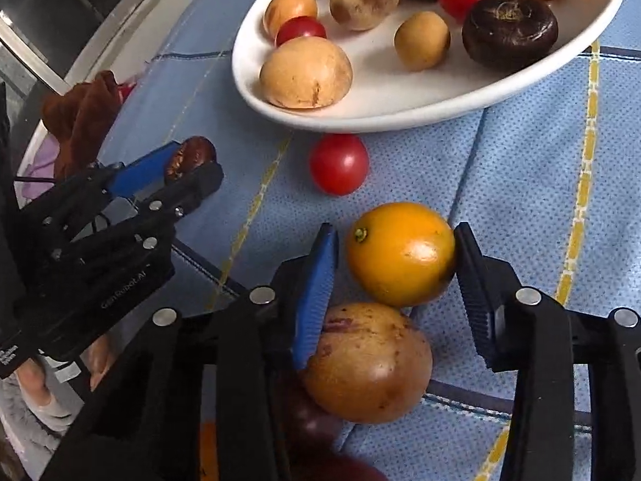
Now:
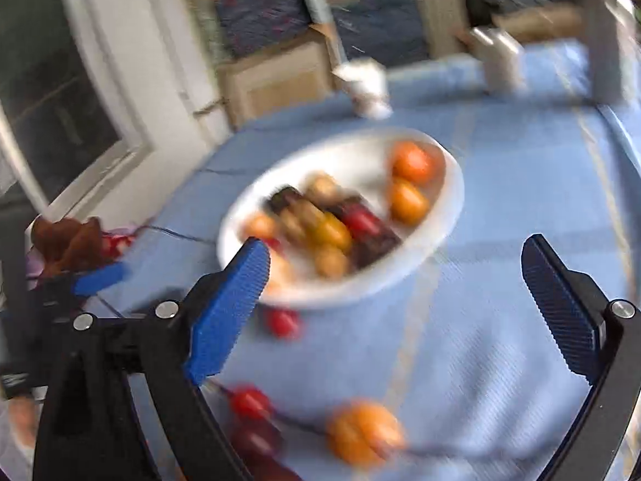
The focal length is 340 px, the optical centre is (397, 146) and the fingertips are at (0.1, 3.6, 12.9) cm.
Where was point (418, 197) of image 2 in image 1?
out of view
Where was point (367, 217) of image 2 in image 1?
out of view
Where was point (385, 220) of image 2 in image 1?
out of view
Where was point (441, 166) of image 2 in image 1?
out of view
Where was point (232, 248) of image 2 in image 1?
[250, 46]
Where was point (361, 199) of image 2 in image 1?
out of view
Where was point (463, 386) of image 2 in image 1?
out of view
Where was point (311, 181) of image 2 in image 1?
out of view
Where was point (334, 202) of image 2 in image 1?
out of view
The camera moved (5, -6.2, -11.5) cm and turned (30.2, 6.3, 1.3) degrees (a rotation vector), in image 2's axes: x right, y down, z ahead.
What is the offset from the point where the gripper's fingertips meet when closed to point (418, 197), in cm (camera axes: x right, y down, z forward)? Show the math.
In image 1: out of view, so can't triangulate
Depth by eye ≈ 29.1 cm
Right of the camera = (x - centre x) * depth / focal length = (418 - 397) * 29.1 / 340 = 1.8 cm
Down from the camera = (y - centre y) * depth / focal length = (197 - 146) * 29.1 / 340 = 4.4 cm
Offset = (right, down, depth) - fingertips = (1.8, 4.4, 29.1) - (0.1, 3.6, 12.9) = (1.7, 0.8, 16.2) cm
Between the fingers? no
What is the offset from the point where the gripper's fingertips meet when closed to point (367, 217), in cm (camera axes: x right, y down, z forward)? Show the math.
In image 1: out of view, so can't triangulate
Depth by eye ≈ 29.7 cm
Right of the camera = (x - centre x) * depth / focal length = (367 - 397) * 29.7 / 340 = -2.6 cm
Down from the camera = (y - centre y) * depth / focal length = (217 - 146) * 29.7 / 340 = 6.2 cm
Offset = (right, down, depth) - fingertips = (-2.6, 6.2, 29.7) - (0.1, 3.6, 12.9) = (-2.7, 2.6, 16.8) cm
Between the fingers? no
